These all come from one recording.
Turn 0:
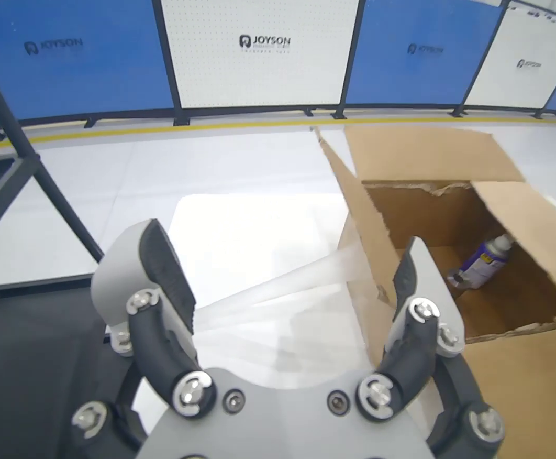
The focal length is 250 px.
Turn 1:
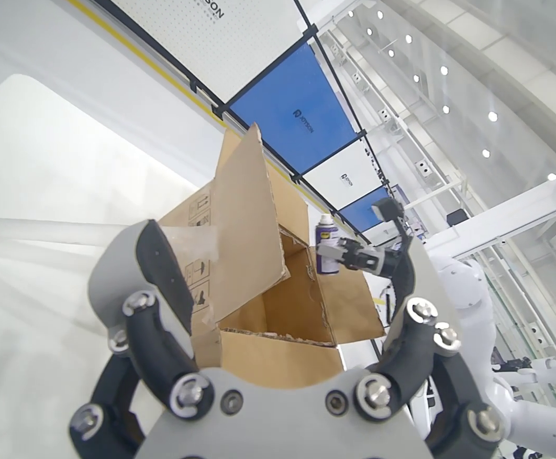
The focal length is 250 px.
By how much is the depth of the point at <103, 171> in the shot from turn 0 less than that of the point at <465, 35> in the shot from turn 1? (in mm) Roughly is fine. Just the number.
3042
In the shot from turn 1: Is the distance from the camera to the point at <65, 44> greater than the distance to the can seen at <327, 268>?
Yes.
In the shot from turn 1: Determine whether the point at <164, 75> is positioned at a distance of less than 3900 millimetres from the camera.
Yes.
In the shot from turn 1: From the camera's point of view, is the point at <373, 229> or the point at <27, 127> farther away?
point at <373, 229>
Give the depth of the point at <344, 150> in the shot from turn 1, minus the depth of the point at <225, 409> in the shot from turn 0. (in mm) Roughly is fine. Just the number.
2929
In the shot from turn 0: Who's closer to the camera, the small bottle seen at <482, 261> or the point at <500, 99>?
small bottle seen at <482, 261>
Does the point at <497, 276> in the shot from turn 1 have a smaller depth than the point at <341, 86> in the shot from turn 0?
No.
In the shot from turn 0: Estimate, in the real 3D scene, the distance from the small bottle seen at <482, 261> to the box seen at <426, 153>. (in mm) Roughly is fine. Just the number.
193
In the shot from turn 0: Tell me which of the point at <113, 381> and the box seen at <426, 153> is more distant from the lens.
box seen at <426, 153>
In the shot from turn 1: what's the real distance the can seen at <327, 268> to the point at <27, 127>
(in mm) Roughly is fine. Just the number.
539
